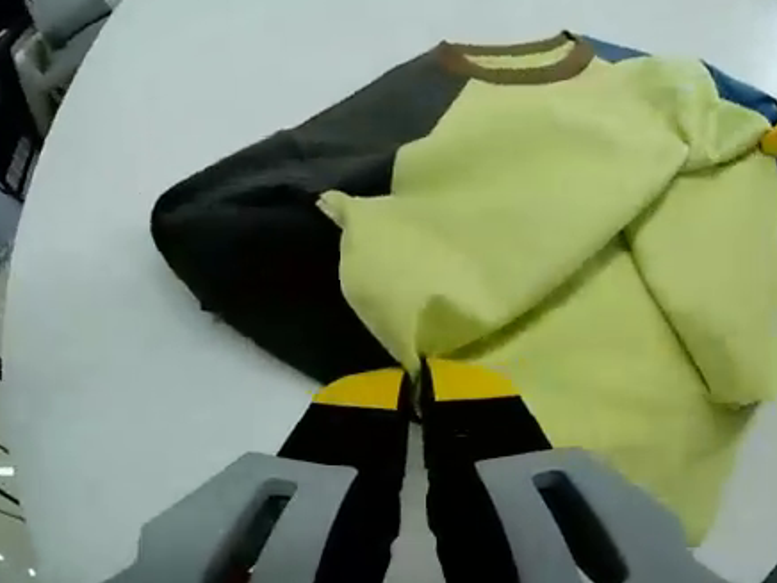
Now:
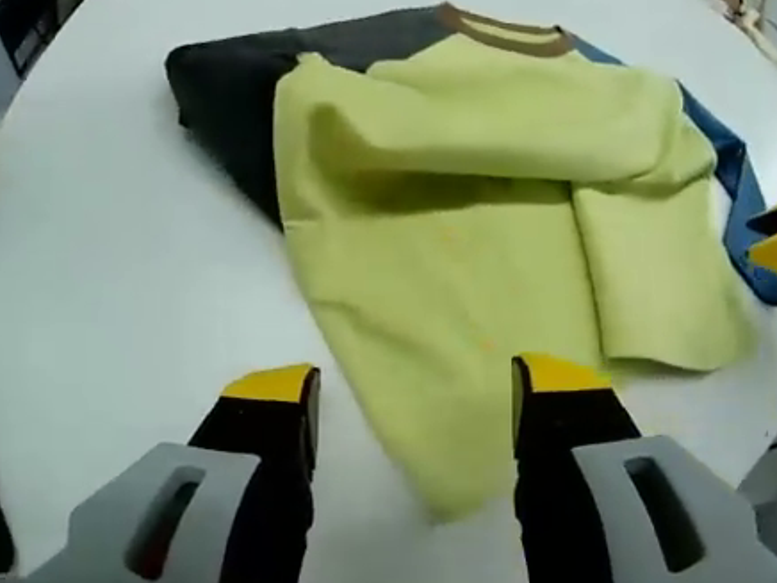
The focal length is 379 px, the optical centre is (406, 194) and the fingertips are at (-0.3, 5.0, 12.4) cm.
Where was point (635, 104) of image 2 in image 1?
[670, 100]
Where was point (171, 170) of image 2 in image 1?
[204, 357]
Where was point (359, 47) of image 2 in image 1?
[373, 138]
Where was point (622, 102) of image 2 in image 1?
[658, 103]
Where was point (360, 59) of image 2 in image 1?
[381, 154]
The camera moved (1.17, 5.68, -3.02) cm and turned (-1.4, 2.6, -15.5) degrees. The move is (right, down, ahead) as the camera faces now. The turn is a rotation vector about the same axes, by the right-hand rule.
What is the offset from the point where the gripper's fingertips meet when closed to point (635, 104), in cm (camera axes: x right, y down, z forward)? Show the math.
Same point in image 1: (670, 100)
Lens distortion: too large to triangulate
Estimated depth ≈ 24.9 cm
Right of the camera ≈ 17.8 cm
Down from the camera ≈ -6.9 cm
Offset = (right, down, depth) - fingertips = (17.8, -6.9, 24.9) - (-0.3, 5.0, 12.4) = (18.1, -11.9, 12.5) cm
Between the fingers? no
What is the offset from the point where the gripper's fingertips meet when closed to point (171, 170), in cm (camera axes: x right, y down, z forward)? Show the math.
Same point in image 1: (204, 357)
Lens distortion: too large to triangulate
Estimated depth ≈ 17.9 cm
Right of the camera ≈ -12.8 cm
Down from the camera ≈ -1.3 cm
Offset = (right, down, depth) - fingertips = (-12.8, -1.3, 17.9) - (-0.3, 5.0, 12.4) = (-12.5, -6.3, 5.5) cm
Between the fingers? no
